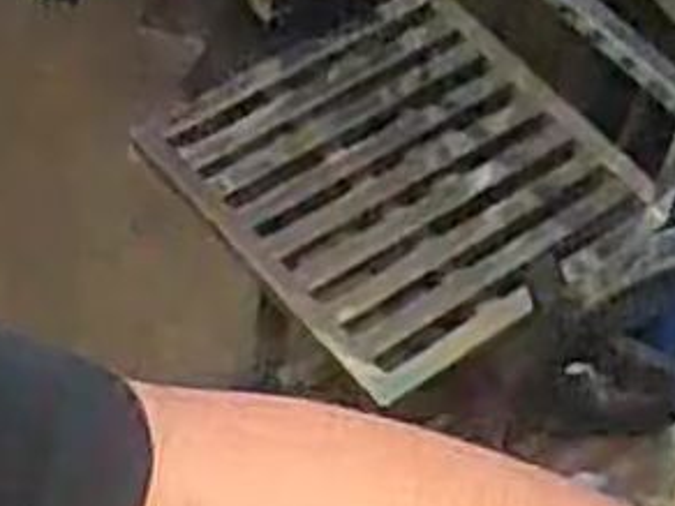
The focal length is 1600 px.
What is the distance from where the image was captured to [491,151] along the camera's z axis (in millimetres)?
1337

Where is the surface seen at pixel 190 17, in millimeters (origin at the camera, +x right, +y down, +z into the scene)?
(-228, -367, 2511)

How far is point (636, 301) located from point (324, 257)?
547 mm

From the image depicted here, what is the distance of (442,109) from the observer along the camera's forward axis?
4.474 ft

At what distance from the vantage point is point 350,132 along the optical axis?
133.9cm

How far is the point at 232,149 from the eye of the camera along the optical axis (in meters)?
1.316

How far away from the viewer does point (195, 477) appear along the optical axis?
0.366 m

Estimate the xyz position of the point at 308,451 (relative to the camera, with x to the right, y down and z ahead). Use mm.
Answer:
(-7, 47, 380)

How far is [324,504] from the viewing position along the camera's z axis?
37.4cm

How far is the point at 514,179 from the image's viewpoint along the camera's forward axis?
1328 millimetres

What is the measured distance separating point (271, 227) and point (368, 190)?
0.290 feet

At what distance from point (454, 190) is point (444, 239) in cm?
6.4

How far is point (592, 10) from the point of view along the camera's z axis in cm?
133.4

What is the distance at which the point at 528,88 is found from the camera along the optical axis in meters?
1.379

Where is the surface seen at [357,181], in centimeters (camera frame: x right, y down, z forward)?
(1.6, -5.8, 131.2)

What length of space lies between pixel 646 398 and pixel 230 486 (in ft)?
1.503

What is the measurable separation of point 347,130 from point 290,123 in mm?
53
